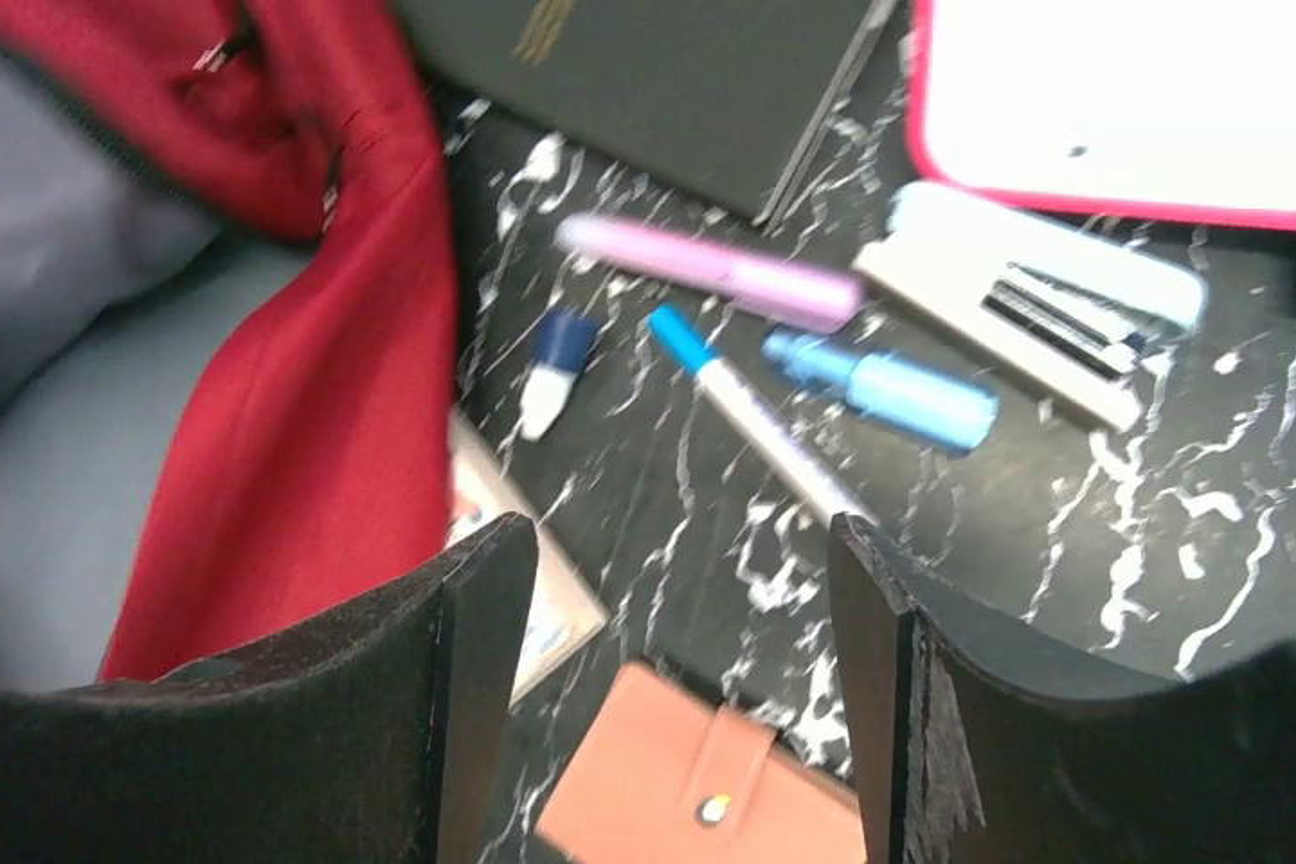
To be in the horizontal centre of the wrist-camera image, the blue marker located at (882, 386) would need to be nudged to the left.
The side of the image the smooth pink marker located at (803, 296) must move toward to reach the red fabric located at (299, 495) is the left.
The vertical direction in the picture that takes the tan wallet to the smooth pink marker located at (803, 296) is up.
Taking the tan wallet as reference, the red fabric located at (299, 495) appears on the left side in the photo.
